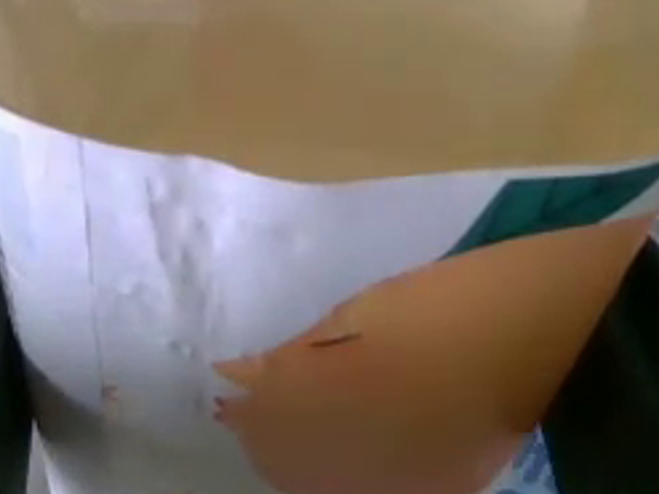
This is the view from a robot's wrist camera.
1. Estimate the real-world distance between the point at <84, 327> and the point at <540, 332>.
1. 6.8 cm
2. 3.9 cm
2
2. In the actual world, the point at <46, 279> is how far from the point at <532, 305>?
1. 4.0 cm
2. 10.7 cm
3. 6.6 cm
1
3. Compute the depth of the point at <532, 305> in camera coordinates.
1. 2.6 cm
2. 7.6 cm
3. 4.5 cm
2
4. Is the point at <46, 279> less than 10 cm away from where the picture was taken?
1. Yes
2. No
1
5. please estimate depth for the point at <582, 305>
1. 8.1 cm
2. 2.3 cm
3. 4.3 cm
1
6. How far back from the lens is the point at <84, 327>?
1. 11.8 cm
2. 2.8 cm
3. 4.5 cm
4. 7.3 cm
4
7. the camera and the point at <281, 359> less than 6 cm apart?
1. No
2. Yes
1
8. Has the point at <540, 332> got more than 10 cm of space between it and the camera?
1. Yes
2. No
2
